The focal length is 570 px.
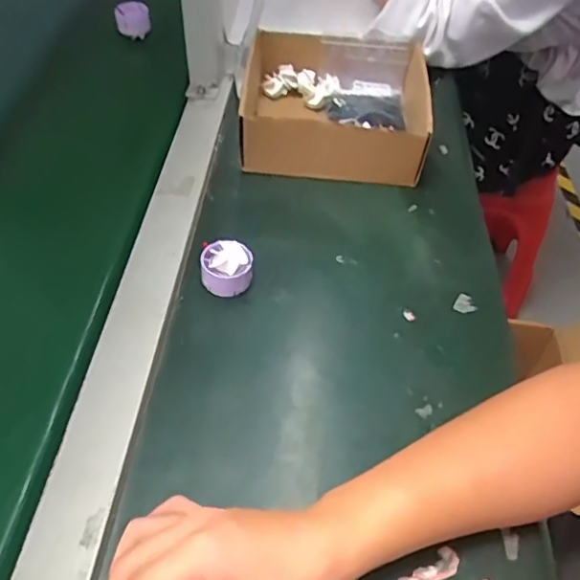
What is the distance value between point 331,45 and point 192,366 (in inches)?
17.07

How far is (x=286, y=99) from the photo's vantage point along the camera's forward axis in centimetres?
71.1

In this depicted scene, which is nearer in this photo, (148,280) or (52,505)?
(52,505)

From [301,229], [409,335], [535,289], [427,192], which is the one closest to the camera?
[409,335]

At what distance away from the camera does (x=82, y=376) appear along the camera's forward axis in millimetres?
460

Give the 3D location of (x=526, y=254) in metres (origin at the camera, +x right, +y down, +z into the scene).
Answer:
(0.565, -0.086, 1.364)

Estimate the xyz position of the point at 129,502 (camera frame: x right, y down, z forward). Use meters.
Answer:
(-0.112, 0.149, 0.400)

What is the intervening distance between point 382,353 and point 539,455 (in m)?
0.158

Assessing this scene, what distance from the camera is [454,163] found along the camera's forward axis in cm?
66.2

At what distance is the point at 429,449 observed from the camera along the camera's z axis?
1.238 ft

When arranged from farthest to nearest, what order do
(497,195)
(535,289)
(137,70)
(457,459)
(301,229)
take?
(535,289), (497,195), (137,70), (301,229), (457,459)

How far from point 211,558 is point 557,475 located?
22.9 centimetres

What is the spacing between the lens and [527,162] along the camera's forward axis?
1.019m

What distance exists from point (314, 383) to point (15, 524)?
0.777 feet

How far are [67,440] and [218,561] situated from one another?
0.175m

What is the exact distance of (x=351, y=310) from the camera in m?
0.532

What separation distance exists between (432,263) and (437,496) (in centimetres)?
26.4

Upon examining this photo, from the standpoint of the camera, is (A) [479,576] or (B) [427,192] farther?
(B) [427,192]

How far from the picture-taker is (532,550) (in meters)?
0.392

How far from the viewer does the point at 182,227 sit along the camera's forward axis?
565 mm

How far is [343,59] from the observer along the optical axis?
70.0 centimetres

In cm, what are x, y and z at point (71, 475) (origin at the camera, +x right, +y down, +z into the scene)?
(-15.5, 13.1, 40.5)
